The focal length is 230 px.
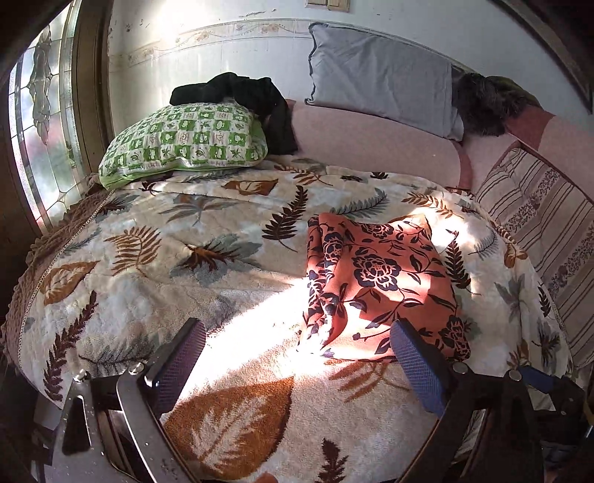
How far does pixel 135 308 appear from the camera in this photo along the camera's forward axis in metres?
0.255

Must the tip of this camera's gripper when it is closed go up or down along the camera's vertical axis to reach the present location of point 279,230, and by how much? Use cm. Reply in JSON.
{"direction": "up", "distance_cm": 8.4}

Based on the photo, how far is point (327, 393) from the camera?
0.715ft

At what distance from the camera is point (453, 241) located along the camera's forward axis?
1.527ft

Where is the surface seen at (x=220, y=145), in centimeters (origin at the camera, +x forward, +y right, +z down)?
(51.4, -19.5, -28.3)

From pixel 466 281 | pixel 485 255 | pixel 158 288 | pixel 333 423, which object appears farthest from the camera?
pixel 485 255

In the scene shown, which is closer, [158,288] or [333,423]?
[333,423]

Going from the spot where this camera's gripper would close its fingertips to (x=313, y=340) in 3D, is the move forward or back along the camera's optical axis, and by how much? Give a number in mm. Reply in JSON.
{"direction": "forward", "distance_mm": 113}

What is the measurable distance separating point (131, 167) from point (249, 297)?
0.504 metres

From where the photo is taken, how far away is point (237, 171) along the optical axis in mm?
610

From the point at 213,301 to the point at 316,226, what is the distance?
0.213 m

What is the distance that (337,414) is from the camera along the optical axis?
7.92 inches

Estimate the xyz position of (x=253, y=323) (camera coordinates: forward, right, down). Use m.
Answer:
(0.274, -0.054, 0.086)

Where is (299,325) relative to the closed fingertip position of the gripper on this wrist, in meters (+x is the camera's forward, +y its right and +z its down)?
(0.150, 0.004, 0.054)

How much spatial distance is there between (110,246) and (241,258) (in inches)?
11.45

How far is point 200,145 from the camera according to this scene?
0.500 meters

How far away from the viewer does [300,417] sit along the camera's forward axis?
0.651 ft

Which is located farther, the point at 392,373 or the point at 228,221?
the point at 228,221

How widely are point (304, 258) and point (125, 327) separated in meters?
0.299

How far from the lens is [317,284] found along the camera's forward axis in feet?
0.990

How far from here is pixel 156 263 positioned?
331 millimetres

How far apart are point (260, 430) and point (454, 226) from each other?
2.053ft

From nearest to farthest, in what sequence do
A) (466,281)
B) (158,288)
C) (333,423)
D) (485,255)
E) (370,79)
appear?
(333,423) < (158,288) < (466,281) < (485,255) < (370,79)

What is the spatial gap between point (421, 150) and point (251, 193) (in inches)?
23.49

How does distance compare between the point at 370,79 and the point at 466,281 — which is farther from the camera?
the point at 370,79

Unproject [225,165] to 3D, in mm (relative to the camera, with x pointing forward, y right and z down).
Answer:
(557, -189, -240)

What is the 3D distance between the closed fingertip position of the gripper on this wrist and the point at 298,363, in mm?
143
